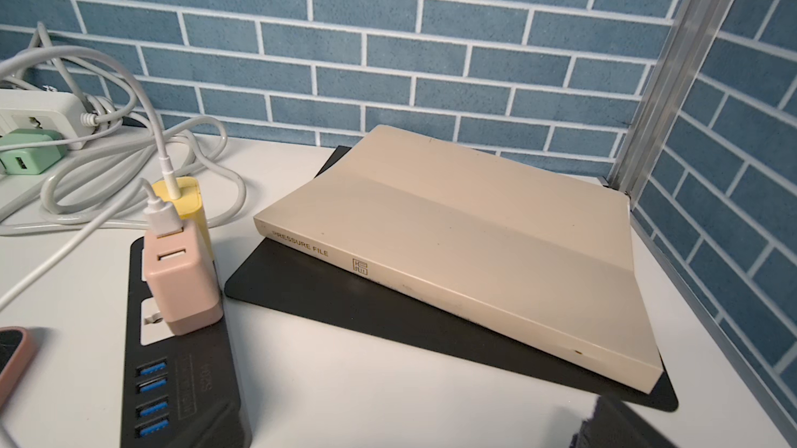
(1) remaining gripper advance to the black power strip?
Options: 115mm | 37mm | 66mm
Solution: 66mm
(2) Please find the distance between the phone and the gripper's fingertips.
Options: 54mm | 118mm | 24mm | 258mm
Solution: 258mm
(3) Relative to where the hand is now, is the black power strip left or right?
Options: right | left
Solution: left
